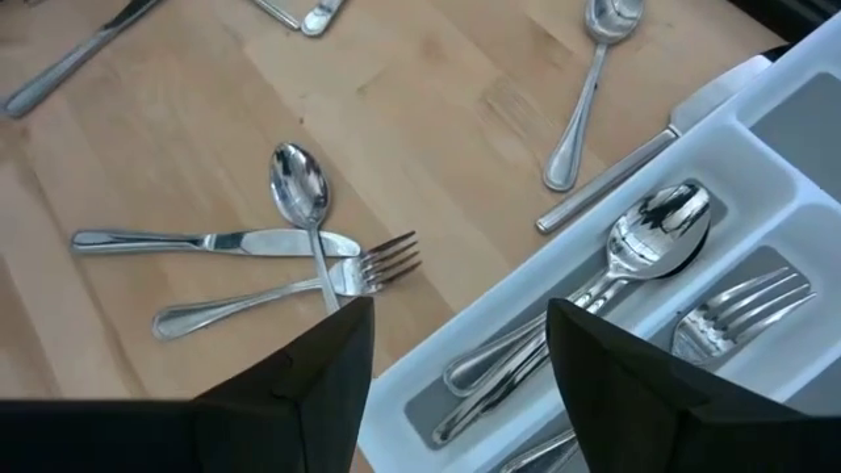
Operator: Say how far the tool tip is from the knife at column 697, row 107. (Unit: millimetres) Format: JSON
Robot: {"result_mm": 271}
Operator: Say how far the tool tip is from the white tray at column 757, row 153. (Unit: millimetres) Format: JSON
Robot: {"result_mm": 219}
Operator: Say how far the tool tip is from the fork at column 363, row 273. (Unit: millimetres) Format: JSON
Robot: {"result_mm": 175}
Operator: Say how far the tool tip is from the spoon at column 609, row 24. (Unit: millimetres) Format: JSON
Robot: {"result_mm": 284}
